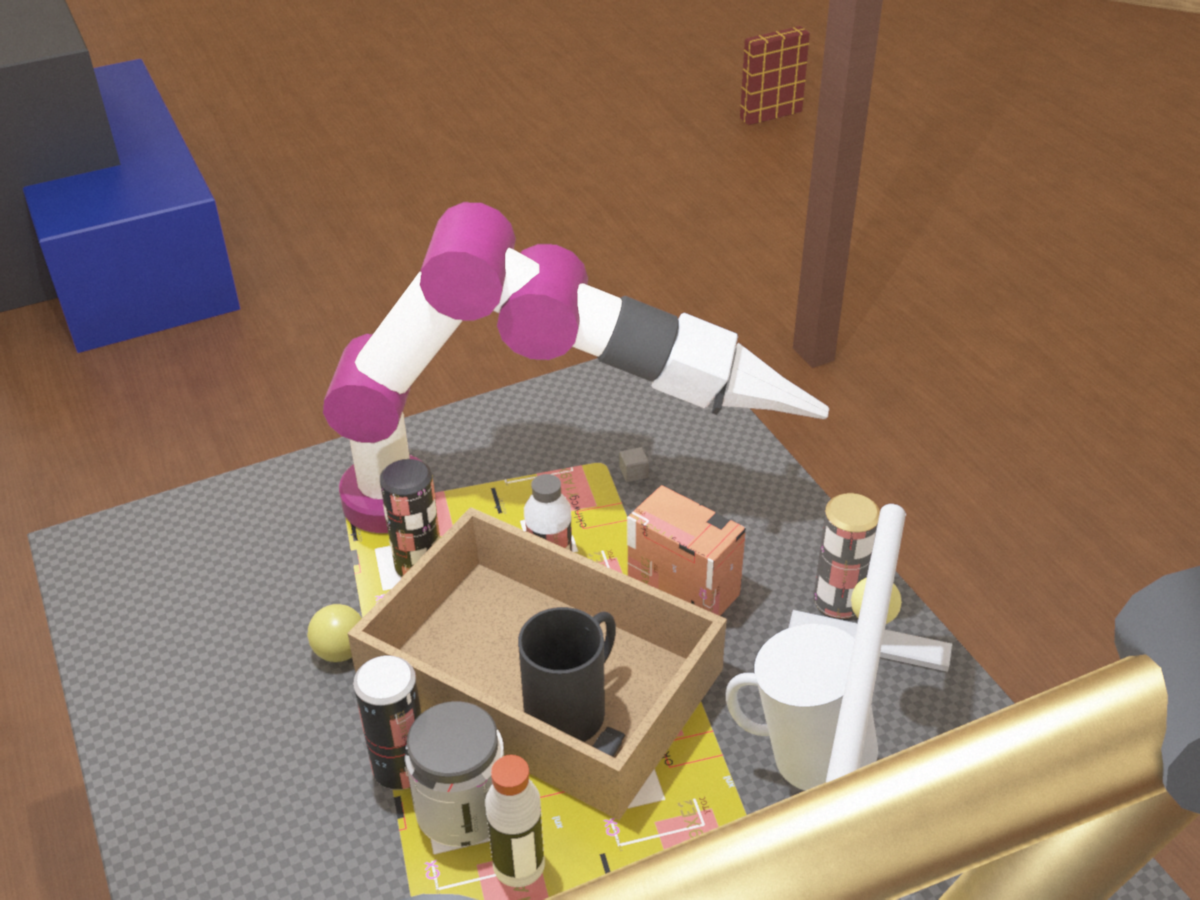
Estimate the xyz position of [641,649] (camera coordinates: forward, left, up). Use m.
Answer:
(1.331, -0.042, -0.200)

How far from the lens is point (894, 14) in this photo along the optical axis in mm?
4046

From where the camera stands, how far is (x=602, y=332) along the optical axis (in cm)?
128.3

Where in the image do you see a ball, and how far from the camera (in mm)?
(332, 632), 1292 mm

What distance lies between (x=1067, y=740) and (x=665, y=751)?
63.9cm

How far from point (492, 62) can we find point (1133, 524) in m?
2.29

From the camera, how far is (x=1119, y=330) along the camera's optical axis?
283.5cm

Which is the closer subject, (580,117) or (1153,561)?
(1153,561)

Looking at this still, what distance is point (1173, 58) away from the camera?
3.80 meters

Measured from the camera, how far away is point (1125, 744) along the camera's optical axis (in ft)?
2.07

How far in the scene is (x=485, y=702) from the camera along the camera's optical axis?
1.20m

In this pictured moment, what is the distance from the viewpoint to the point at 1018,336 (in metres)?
2.82

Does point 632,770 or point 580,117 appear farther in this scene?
point 580,117

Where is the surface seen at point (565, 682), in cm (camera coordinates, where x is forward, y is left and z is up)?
(118.1, 3.1, -20.7)

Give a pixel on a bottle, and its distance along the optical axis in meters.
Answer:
[514, 823], 1.076 meters

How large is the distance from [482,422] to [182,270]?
1.45 meters

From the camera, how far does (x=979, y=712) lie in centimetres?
127.3

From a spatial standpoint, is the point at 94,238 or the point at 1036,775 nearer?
the point at 1036,775

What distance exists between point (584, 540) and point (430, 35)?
2898mm
